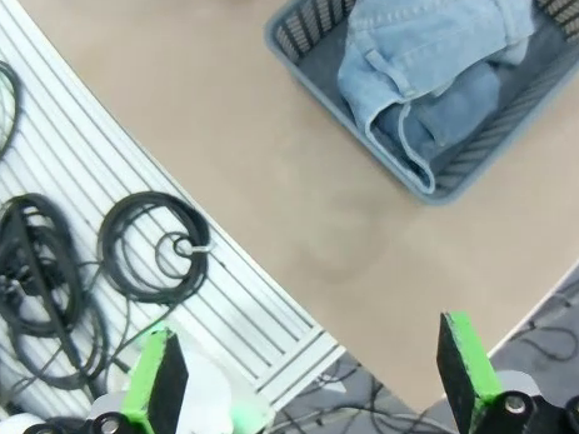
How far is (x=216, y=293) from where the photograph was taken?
66.8 centimetres

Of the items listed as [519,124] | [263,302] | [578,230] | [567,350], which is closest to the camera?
[519,124]

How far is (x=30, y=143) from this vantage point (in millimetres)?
701

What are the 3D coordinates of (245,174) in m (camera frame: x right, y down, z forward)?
(-0.049, -0.048, 0.509)

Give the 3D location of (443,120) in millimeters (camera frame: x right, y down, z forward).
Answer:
(160, -102, 453)

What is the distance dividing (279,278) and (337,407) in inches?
42.00

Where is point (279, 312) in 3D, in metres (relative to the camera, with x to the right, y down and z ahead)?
(-0.016, 0.139, 0.659)

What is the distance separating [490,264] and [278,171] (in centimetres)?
26.3

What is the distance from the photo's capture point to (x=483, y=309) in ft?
1.59

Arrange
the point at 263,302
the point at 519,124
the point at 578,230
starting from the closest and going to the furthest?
the point at 519,124
the point at 578,230
the point at 263,302

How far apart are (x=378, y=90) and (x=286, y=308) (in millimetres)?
377

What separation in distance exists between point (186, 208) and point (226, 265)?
10.2 centimetres

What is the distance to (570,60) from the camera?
14.48 inches

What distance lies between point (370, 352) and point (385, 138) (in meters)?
0.24

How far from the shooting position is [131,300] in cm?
67.5

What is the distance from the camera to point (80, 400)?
2.334 feet

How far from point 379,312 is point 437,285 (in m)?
0.07

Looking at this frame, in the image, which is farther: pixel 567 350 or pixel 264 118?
pixel 567 350

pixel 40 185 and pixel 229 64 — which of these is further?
pixel 40 185

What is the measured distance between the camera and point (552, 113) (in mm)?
462

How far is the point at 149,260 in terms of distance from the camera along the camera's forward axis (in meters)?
0.68

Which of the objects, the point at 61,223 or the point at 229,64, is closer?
the point at 229,64

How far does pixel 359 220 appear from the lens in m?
0.50
